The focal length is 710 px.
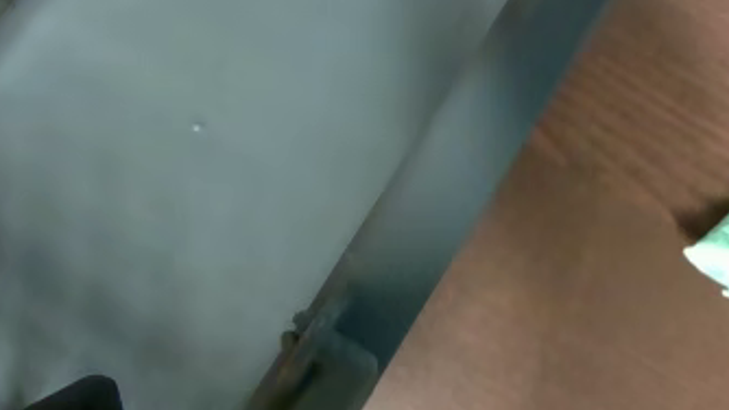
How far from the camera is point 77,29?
409 mm

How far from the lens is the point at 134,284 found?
383mm

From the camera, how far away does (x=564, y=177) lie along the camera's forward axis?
0.406 m

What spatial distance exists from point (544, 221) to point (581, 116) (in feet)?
0.225

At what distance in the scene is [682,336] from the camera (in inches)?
15.16

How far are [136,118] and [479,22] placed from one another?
0.197 m

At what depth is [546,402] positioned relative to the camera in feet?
1.256

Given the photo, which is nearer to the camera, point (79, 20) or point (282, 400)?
point (282, 400)

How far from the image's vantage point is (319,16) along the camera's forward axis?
0.405 meters

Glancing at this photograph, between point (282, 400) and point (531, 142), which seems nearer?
point (282, 400)

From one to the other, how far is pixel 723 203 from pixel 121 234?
33.8 cm

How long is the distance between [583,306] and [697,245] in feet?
0.233

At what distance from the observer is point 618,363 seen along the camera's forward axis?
0.384 metres

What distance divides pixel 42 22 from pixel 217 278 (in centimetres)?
17.3

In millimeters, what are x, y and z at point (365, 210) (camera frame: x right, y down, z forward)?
(2, 3, 383)

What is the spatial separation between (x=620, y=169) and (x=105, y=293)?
290 mm

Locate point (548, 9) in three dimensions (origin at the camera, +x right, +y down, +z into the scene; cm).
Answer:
(3.6, -3.8, 13.4)

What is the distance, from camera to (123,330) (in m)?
0.379

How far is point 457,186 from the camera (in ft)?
0.425

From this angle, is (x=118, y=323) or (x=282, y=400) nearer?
(x=282, y=400)

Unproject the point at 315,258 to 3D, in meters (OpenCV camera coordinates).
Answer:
(-0.024, 0.028, 0.381)
